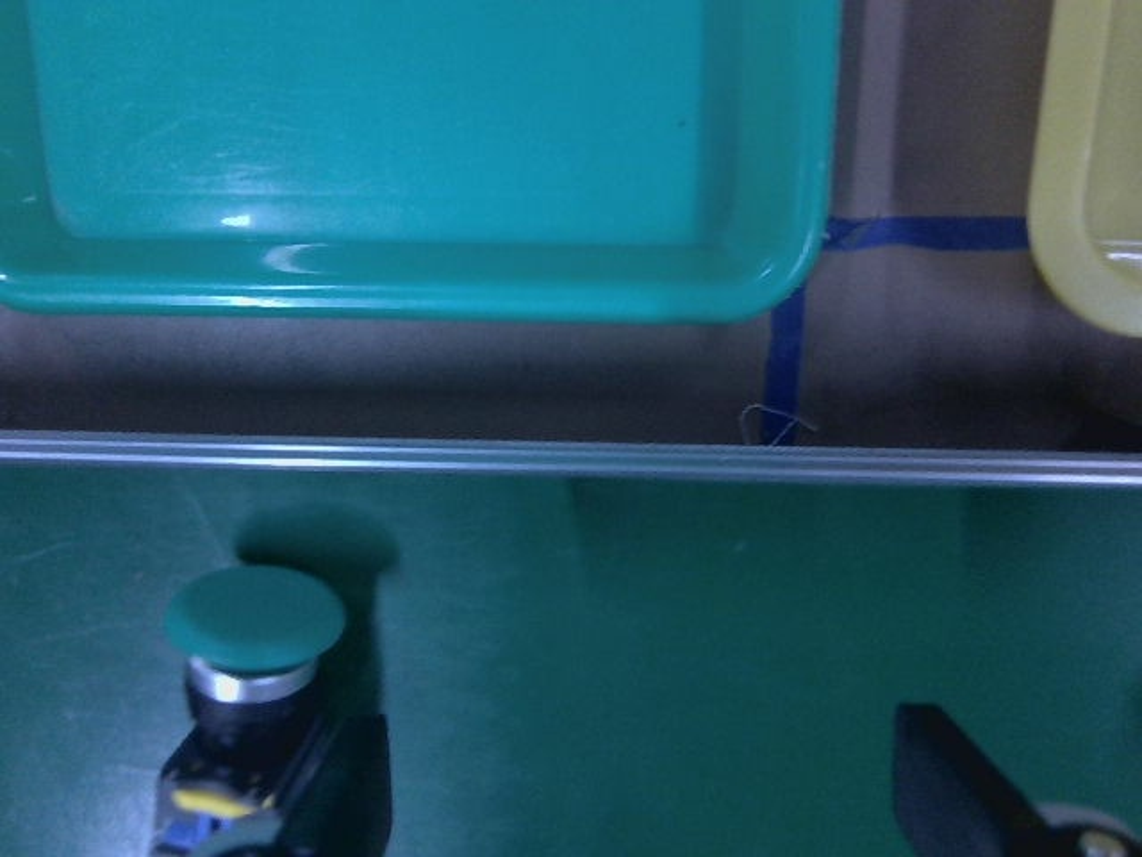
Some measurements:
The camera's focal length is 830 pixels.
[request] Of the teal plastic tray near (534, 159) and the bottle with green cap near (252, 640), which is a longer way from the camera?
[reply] The teal plastic tray.
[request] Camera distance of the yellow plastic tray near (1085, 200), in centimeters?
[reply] 21.7 centimeters.
